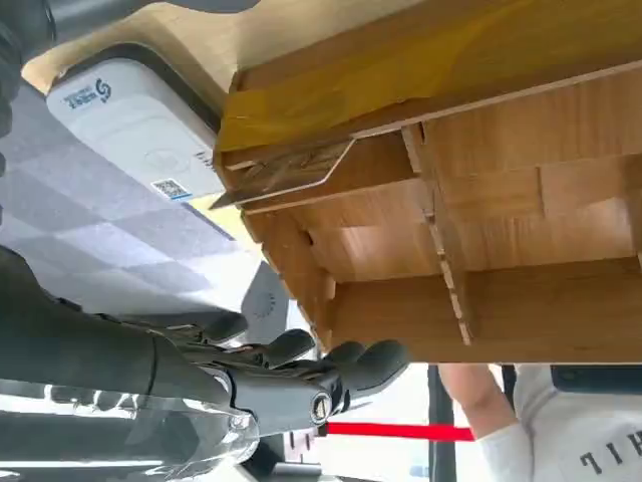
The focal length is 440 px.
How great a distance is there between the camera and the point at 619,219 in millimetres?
249

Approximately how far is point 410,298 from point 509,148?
0.14 meters

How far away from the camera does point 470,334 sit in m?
0.28

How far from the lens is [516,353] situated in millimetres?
265

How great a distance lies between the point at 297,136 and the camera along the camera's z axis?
213mm

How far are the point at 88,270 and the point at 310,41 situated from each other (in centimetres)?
329.9

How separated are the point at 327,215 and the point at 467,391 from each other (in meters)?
0.71

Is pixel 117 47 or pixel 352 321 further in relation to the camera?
pixel 352 321

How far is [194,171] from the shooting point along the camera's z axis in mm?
305

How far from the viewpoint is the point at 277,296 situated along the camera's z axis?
1509 mm

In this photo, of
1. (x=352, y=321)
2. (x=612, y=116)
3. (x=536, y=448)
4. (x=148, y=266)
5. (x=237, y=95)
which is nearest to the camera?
(x=612, y=116)

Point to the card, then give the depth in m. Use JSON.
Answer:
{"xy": [284, 173], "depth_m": 0.188}

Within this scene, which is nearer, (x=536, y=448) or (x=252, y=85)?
(x=252, y=85)

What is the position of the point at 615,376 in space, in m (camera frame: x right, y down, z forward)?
(0.275, 0.127, 0.420)

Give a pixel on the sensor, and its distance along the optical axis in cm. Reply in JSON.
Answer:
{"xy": [138, 126], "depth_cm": 26.3}

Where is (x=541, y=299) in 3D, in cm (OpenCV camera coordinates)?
(13.5, 3.6, 27.4)

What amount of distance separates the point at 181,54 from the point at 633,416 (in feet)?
3.02

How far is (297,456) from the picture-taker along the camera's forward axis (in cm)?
131.8

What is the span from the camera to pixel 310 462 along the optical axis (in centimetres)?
137.8
